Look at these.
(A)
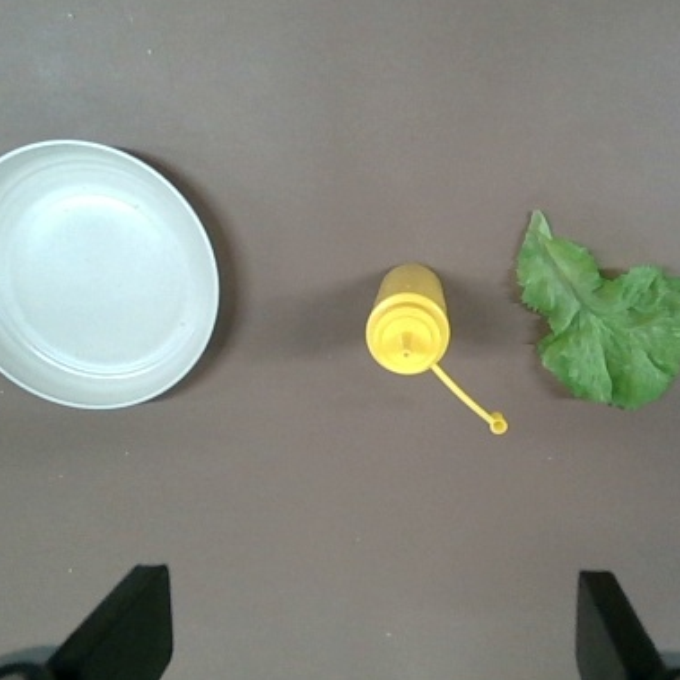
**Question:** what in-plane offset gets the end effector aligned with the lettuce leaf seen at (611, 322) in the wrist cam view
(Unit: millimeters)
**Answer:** 154 millimetres right / 26 millimetres up

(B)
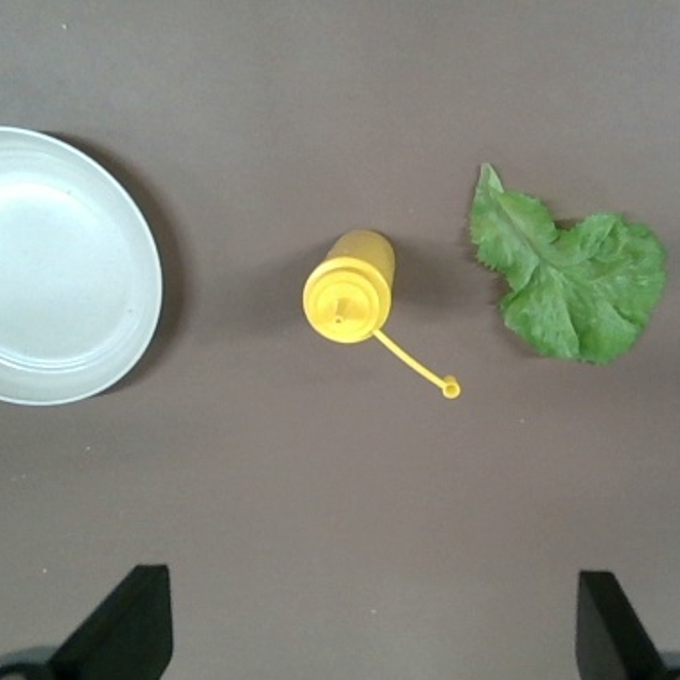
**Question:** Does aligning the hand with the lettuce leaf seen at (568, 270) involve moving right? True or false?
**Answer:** True

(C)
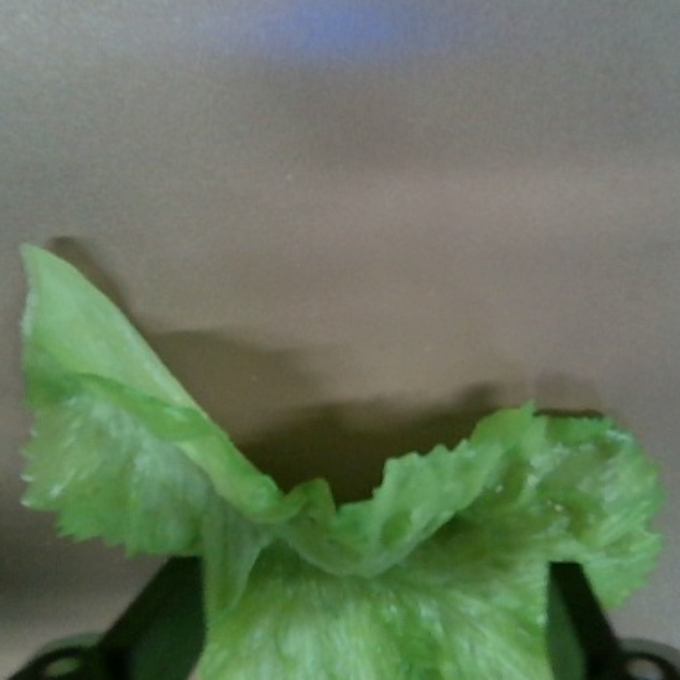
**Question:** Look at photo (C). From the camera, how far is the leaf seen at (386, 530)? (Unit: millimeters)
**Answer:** Approximately 135 millimetres

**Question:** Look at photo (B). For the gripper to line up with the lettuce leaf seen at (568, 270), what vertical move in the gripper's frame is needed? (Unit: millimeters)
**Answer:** 66 millimetres up

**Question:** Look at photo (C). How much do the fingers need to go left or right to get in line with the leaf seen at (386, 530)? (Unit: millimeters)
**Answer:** 3 millimetres right

